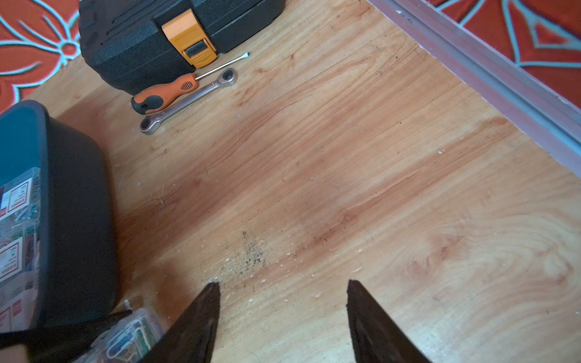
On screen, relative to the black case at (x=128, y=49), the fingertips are lower.
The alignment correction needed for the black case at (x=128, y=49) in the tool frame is 17 centimeters to the left and 11 centimeters up.
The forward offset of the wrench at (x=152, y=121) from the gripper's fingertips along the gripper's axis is 19 centimeters.
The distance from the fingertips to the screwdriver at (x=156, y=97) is 26 centimeters.
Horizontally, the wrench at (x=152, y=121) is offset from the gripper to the left.
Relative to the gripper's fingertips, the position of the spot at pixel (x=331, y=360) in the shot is lower.
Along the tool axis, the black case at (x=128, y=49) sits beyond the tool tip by 19 centimeters.
